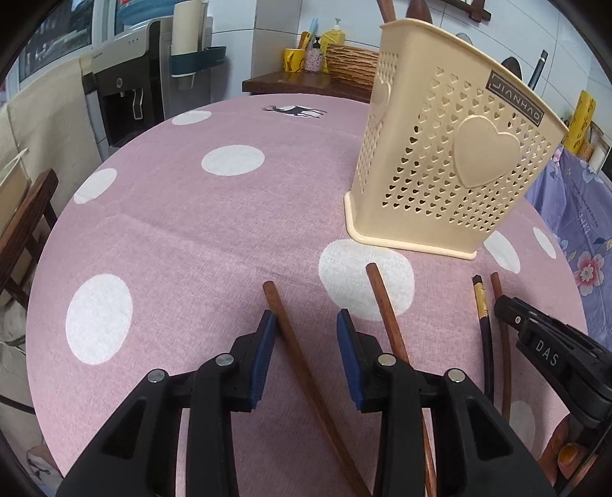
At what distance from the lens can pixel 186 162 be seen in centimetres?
22.0

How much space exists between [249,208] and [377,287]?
0.115 metres

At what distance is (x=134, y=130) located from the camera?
53.6cm

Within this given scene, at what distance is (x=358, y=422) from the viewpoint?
97 mm

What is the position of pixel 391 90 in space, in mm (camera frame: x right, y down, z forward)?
(44, -87, 94)

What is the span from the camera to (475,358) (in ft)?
0.401

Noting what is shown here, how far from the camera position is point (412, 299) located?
148 mm

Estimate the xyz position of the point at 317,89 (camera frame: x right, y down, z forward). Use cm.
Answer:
(3.1, -45.6, 52.0)

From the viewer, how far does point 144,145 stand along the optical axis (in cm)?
24.8

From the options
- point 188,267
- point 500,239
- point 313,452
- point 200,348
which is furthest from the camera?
point 500,239

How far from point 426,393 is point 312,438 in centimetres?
6.5

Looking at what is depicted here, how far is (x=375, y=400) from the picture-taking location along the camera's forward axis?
0.204 feet

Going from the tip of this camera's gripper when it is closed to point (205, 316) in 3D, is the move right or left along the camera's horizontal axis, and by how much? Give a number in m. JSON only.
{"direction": "left", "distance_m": 0.058}

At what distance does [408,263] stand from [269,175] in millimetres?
148

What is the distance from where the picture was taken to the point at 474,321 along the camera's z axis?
14.1cm

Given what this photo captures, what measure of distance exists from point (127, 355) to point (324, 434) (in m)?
0.119

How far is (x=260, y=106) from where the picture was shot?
0.354 metres

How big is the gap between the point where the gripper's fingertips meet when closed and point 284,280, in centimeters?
2.8

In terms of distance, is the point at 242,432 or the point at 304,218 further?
the point at 304,218

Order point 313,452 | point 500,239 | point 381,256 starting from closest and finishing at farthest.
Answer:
point 313,452
point 381,256
point 500,239

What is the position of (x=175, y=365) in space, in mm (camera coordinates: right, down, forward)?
(-71, 60, 103)

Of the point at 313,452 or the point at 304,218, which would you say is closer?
the point at 313,452

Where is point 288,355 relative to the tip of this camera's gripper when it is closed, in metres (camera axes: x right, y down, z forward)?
(-0.009, 0.018, -0.013)

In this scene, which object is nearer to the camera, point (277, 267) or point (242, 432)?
point (242, 432)

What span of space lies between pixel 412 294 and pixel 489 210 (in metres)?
0.091

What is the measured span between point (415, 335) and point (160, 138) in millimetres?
379

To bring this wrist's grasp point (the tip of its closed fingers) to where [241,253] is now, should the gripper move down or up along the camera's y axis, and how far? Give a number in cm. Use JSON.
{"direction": "up", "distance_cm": 3.7}
